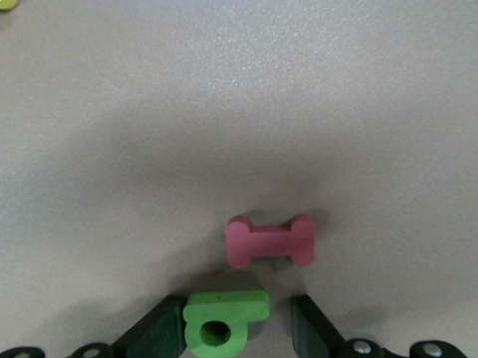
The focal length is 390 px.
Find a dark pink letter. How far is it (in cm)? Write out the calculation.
Location: (272, 240)
Edge pixels: (225, 242), (315, 240)
Apparent span = sqrt((315 - 225)**2 + (242 - 240)**2) = 90 px
Actual span ~ 3.2 cm
Depth = focal length * actual span / apparent span = 390 * 3.2 / 90 = 13.9 cm
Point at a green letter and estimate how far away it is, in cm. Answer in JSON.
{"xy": [223, 322], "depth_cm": 14.8}
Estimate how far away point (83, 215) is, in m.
0.142
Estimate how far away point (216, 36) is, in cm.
13.3
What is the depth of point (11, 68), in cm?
13.4
